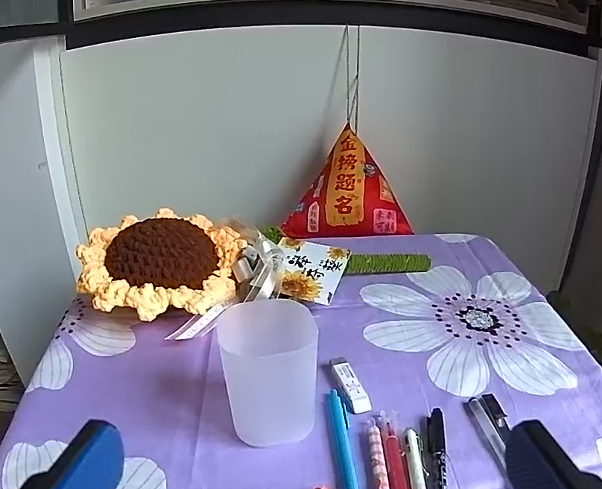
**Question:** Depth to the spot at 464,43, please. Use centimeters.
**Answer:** That's 74.9 cm.

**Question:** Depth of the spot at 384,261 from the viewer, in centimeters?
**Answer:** Around 56.9 cm.

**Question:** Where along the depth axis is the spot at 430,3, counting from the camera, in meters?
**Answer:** I'd estimate 0.728 m.

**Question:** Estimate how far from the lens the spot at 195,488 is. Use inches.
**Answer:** 11.6 in, roughly.

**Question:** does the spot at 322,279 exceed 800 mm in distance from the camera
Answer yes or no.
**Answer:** No

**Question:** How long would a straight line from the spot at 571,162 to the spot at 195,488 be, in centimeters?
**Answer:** That's roughly 95.7 cm.

